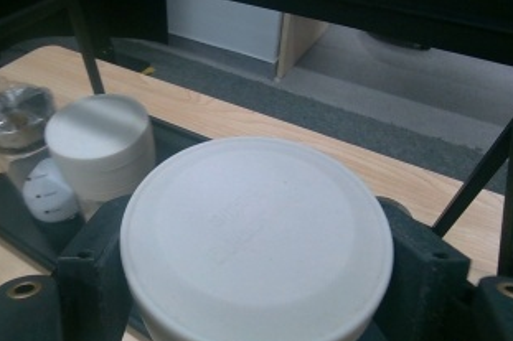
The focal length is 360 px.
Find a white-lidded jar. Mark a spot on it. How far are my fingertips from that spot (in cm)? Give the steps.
Where the fingertips would meet: pixel (240, 215), depth ≈ 11.2 cm
White-lidded jar: pixel (258, 251), depth ≈ 7.1 cm
Forward = object depth - fingertip depth = 7.1 - 11.2 = -4.1 cm
Right of the fingertips ≈ 0.0 cm
Down from the fingertips ≈ 0.5 cm
Distance = sqrt(forward^2 + right^2 + down^2) = sqrt((-4.1)^2 + 0.0^2 + 0.5^2) = 4.1 cm
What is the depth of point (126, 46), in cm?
197.8
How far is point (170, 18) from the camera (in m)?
1.828
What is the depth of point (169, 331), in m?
0.061
